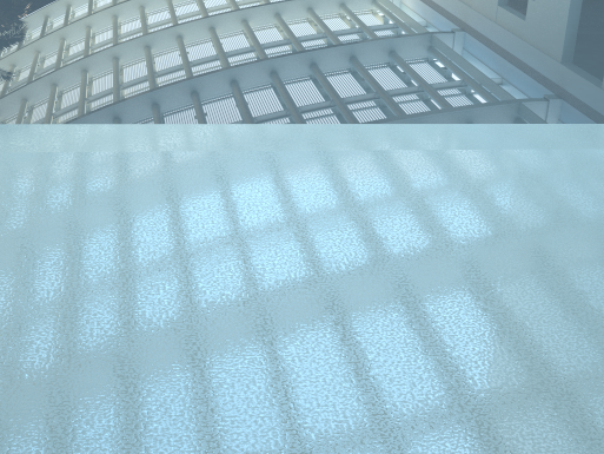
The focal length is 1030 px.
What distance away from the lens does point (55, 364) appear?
2.90 meters

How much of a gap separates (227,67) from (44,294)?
11.2 feet

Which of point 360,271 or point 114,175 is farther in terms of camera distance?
point 114,175

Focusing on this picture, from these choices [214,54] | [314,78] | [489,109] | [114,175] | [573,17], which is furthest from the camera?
[573,17]

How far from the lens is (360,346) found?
10.1 ft

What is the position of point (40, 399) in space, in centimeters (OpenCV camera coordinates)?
(-70, 46, 273)

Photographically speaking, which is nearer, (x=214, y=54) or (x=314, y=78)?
(x=314, y=78)

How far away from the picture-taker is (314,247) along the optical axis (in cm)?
378

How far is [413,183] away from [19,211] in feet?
5.42

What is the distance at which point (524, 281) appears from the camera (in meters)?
3.58

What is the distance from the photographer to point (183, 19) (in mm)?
7824

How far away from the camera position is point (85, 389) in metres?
2.78

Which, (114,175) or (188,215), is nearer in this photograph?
(188,215)

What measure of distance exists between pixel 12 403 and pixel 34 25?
5.14 m

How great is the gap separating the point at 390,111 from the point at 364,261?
86.7 inches

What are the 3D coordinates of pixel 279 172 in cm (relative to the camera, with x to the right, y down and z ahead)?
(-10, -23, 455)

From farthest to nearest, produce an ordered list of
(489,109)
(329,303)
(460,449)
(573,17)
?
(573,17)
(489,109)
(329,303)
(460,449)

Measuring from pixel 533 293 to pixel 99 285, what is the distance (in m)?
1.46

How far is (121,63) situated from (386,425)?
4299 mm

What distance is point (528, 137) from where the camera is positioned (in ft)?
17.5

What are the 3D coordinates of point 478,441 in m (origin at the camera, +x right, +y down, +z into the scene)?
(0.46, 0.56, 2.62)

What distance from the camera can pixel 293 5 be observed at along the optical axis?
8.59 meters

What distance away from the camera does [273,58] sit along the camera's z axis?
679 centimetres
